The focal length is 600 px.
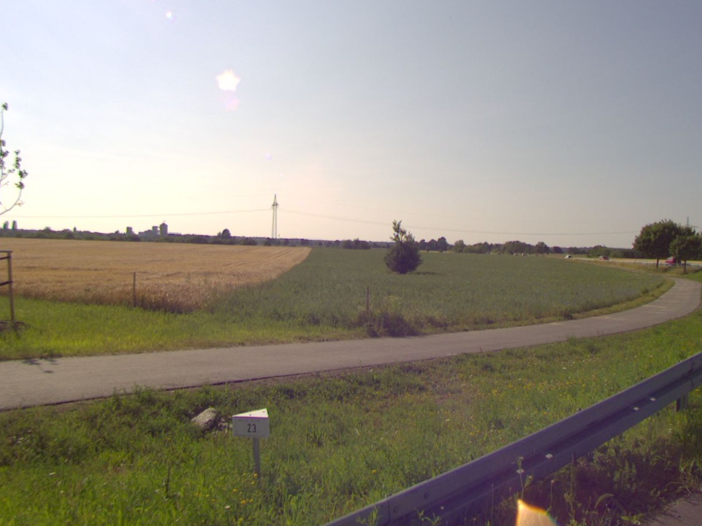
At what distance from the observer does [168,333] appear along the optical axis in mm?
13150

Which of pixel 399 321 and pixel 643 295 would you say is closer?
pixel 399 321

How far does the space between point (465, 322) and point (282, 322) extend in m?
7.12

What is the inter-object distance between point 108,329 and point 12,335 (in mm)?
2091

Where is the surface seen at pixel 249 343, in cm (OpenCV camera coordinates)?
(-218, 168, 1291)

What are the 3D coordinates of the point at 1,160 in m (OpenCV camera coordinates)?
(-7.99, -2.25, 13.42)

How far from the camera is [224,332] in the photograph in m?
13.9

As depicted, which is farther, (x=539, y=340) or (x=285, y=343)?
(x=539, y=340)

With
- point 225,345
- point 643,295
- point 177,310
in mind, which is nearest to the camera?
point 225,345

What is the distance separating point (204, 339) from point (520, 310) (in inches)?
625

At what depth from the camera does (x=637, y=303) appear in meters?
37.2

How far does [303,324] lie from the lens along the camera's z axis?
16.7 metres

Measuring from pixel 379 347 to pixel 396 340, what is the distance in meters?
1.78

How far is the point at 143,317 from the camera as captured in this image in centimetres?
1703

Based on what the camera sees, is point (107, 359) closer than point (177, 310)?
Yes

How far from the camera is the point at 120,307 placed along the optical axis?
60.9 feet

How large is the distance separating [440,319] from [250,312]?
6.25 metres

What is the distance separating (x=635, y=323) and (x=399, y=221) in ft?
173

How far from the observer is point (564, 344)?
1537 cm

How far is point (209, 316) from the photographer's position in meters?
17.5

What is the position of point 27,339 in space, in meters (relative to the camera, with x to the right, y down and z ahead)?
(-6.22, 1.41, 11.38)

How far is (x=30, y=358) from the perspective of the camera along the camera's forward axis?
32.4 feet

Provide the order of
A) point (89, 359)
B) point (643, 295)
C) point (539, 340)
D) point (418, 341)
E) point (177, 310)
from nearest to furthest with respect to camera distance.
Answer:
point (89, 359) < point (418, 341) < point (539, 340) < point (177, 310) < point (643, 295)
